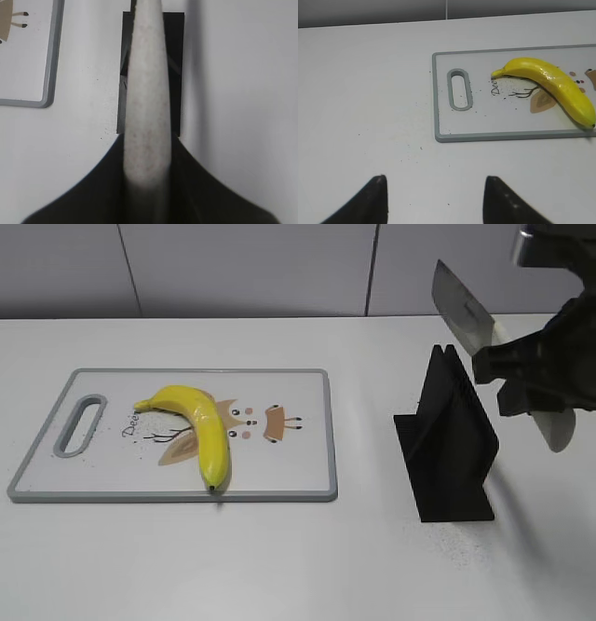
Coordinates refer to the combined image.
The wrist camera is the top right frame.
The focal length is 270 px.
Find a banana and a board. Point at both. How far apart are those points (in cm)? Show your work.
Banana: at (555, 85), depth ~ 44.2 cm
Board: at (473, 118), depth ~ 43.6 cm
Difference in the image plane ~ 14.4 cm
Depth difference = 44.2 - 43.6 = 0.6 cm
Total distance = sqrt(difference in the image plane**2 + depth difference**2) = sqrt(14.4**2 + 0.6**2) = 14.4 cm
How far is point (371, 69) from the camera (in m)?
0.541
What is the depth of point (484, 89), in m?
0.480
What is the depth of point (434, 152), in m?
0.405
